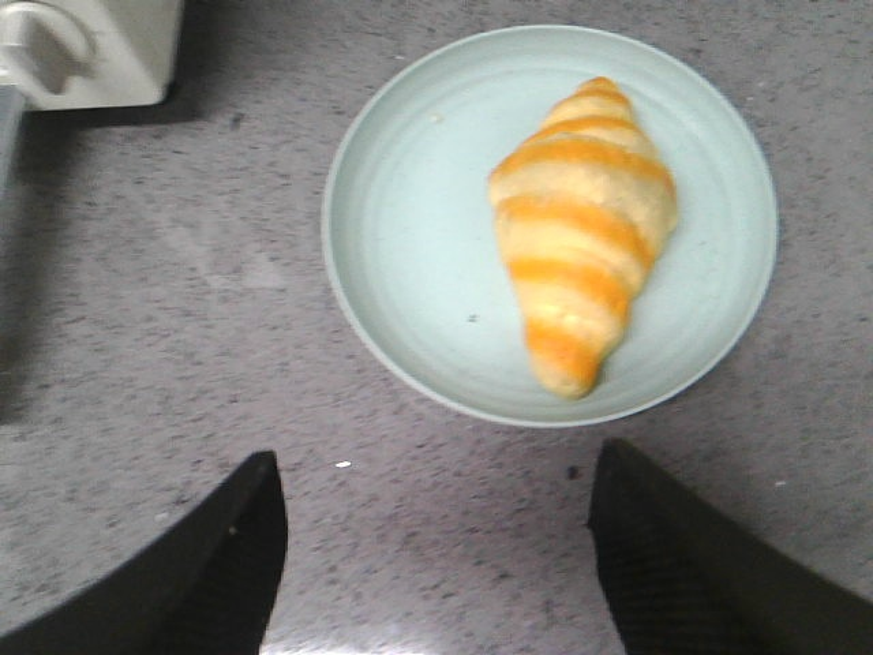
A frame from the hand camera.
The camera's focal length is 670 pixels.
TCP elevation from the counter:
174 millimeters
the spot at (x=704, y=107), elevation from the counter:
22 millimeters
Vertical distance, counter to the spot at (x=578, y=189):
49 millimeters
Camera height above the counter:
295 millimeters
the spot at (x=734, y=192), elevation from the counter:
15 millimeters
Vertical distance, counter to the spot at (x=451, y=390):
16 millimeters
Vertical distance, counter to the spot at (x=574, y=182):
50 millimeters
